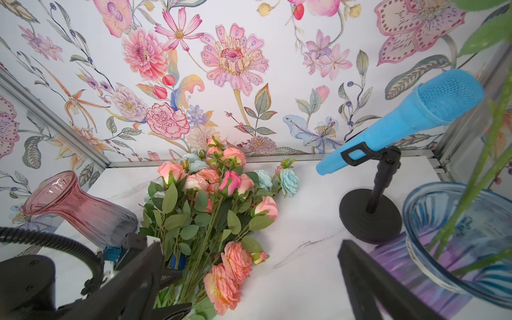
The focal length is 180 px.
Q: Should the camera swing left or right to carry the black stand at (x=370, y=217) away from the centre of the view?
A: left
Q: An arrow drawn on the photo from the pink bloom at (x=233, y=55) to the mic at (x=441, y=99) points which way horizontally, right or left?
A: right
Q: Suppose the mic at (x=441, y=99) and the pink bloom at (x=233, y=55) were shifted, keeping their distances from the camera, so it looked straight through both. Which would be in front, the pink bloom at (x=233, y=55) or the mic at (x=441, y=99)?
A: the mic
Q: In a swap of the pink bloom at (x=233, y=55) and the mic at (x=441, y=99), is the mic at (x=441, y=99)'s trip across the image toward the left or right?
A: left
